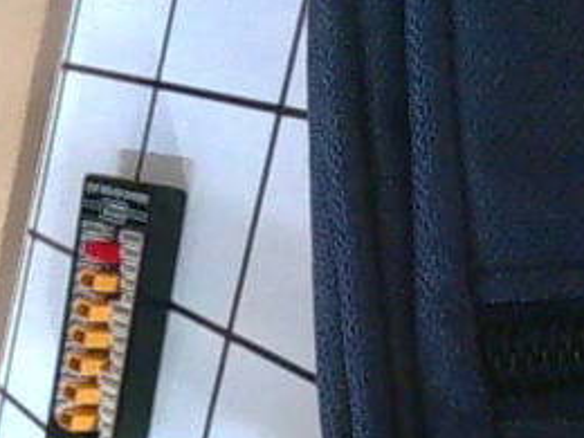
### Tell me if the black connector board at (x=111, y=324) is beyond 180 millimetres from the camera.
yes

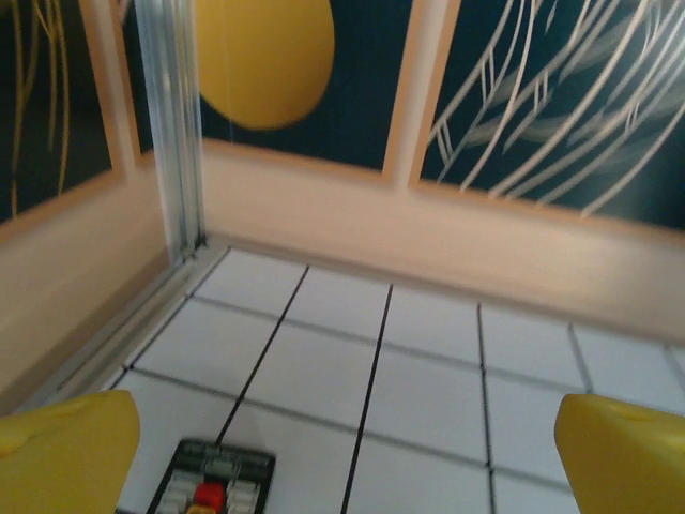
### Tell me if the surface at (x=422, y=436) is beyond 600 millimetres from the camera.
no

